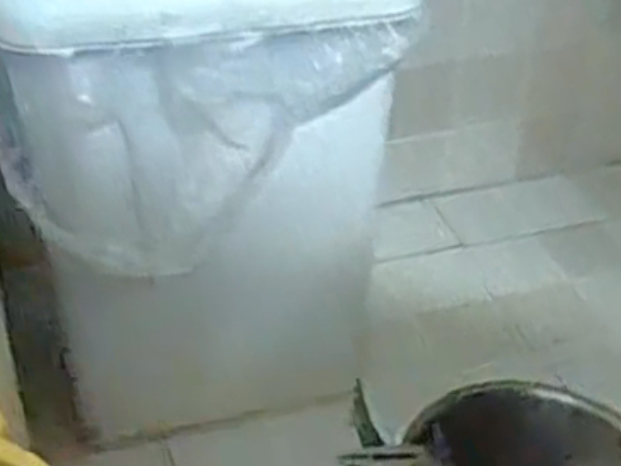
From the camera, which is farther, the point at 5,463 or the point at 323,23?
the point at 323,23

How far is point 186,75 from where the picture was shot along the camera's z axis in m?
0.609

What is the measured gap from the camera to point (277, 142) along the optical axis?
663mm

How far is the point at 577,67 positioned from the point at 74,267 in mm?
745

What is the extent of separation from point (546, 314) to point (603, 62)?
1.395 ft

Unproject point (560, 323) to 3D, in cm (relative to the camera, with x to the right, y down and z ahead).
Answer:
(22.0, 8.0, 94.3)

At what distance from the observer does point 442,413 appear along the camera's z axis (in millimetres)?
540

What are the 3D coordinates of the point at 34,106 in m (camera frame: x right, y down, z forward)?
(-0.151, -0.070, 0.610)

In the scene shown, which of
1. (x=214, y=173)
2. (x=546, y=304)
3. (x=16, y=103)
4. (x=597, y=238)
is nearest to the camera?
(x=16, y=103)

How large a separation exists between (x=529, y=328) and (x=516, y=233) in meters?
0.120

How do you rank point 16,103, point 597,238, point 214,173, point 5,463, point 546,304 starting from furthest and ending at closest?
point 597,238, point 546,304, point 214,173, point 16,103, point 5,463

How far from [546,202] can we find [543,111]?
0.649 ft

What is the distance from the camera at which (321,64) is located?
2.021 feet

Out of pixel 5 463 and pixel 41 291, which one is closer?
pixel 5 463

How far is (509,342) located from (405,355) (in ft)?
0.325

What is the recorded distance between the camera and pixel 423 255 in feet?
3.201

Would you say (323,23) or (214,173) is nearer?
(323,23)

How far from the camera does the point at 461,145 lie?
1128 millimetres

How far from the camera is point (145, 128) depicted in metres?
0.628

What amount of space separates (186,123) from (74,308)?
0.443 feet

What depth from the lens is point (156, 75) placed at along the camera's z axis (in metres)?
0.607

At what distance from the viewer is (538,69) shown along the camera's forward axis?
1.155 meters

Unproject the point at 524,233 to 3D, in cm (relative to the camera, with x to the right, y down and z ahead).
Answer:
(20.4, 0.0, 101.8)
